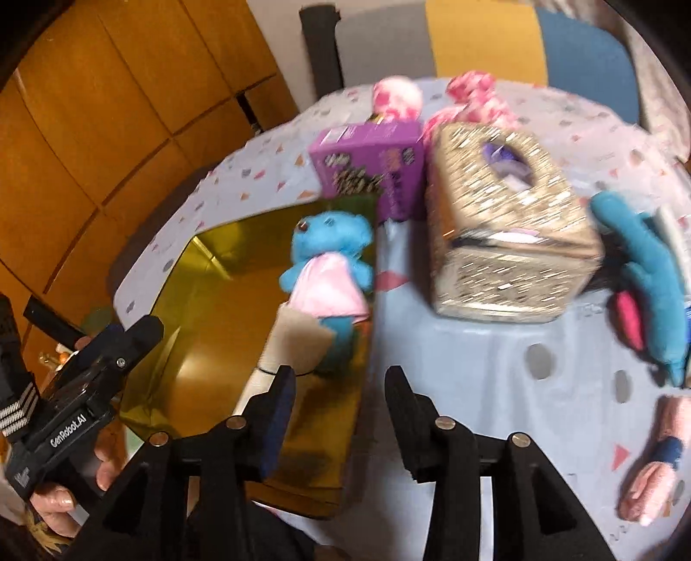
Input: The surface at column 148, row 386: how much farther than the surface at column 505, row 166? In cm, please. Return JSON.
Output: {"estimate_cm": 11.9}
